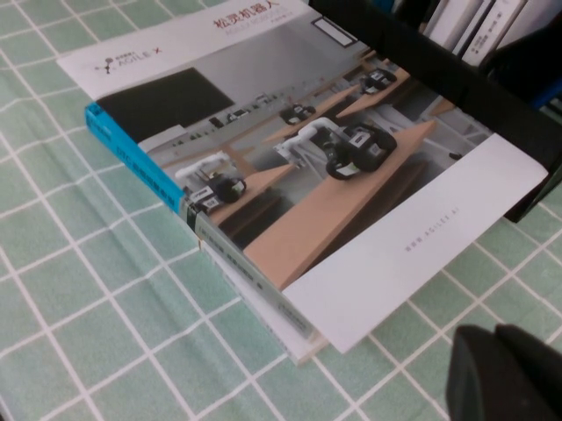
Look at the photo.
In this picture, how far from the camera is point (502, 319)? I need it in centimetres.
33.2
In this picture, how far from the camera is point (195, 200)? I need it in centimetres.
29.7
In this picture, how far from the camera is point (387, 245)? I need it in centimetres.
29.4
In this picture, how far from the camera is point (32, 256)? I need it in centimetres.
32.0
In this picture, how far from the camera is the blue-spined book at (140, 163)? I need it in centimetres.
31.8
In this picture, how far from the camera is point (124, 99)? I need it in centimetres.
33.9
